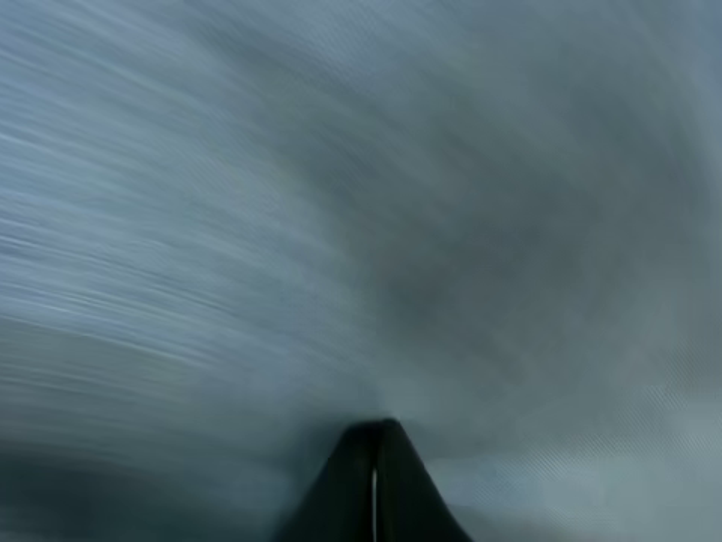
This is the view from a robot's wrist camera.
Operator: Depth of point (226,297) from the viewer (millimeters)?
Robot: approx. 80 millimeters
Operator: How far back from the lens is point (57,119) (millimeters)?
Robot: approx. 69 millimeters
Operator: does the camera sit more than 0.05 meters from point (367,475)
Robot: yes
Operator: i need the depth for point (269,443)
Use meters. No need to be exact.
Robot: approx. 0.09 meters
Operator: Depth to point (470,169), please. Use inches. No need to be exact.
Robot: approx. 3 inches
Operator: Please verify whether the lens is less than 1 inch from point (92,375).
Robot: no
